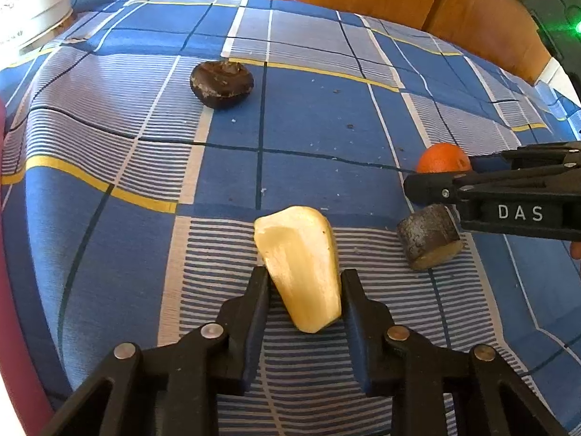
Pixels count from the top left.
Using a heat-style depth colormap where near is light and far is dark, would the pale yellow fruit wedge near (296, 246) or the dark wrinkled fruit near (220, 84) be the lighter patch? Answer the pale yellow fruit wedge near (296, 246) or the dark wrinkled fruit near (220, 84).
the pale yellow fruit wedge
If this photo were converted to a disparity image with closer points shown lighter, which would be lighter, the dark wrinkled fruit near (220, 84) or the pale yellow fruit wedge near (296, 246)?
the pale yellow fruit wedge
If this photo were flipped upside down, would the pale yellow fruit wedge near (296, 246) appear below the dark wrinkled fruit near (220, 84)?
no
